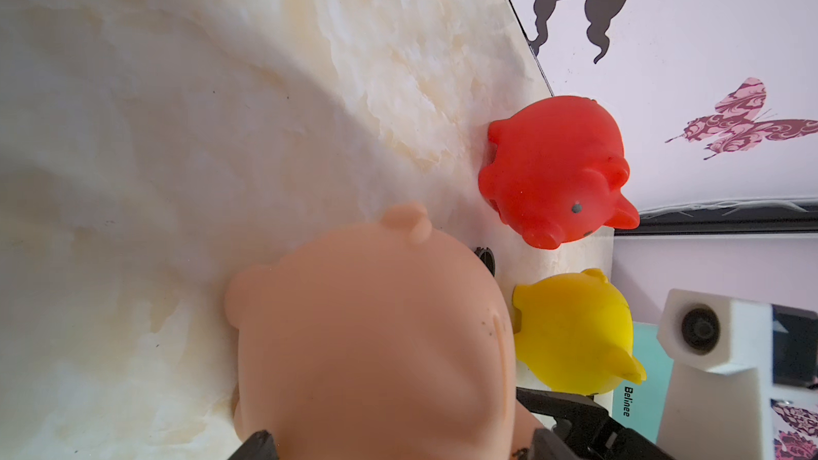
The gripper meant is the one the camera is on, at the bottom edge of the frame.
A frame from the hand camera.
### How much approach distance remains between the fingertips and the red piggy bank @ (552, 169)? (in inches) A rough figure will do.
8

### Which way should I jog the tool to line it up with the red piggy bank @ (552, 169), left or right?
right

